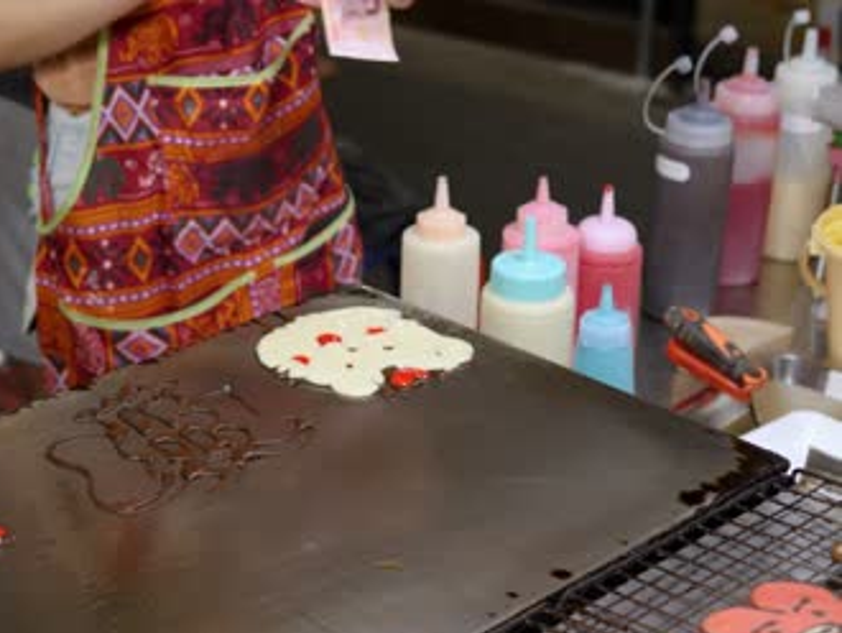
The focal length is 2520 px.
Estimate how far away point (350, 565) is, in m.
1.709
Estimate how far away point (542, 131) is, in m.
2.857
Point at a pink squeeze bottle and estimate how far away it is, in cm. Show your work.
Pixel: (748, 169)
Edge pixels: (743, 284), (753, 47)
Apparent size = √((753 − 743)² + (284 − 47)²) = 237 px
Real size ≈ 22.8 cm
Depth = focal length × real size ÷ apparent size = 2520 × 22.8 ÷ 237 = 242.4 cm
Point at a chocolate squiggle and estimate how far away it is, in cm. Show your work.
Pixel: (172, 442)
Edge pixels: (47, 450), (312, 430)
Apparent size = √((312 − 47)² + (450 − 430)²) = 266 px
Real size ≈ 19.6 cm
Depth = focal length × real size ÷ apparent size = 2520 × 19.6 ÷ 266 = 185.7 cm
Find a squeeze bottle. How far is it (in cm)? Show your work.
Pixel: (690, 197)
Edge pixels: (662, 317), (723, 29)
Apparent size = √((723 − 662)² + (317 − 29)²) = 294 px
Real size ≈ 27.1 cm
Depth = focal length × real size ÷ apparent size = 2520 × 27.1 ÷ 294 = 232.3 cm
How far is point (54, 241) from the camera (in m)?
2.414
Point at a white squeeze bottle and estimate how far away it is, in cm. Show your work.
Pixel: (442, 261)
Edge pixels: (440, 179), (450, 320)
Apparent size = √((450 − 440)² + (320 − 179)²) = 141 px
Real size ≈ 12.0 cm
Depth = focal length × real size ÷ apparent size = 2520 × 12.0 ÷ 141 = 214.5 cm
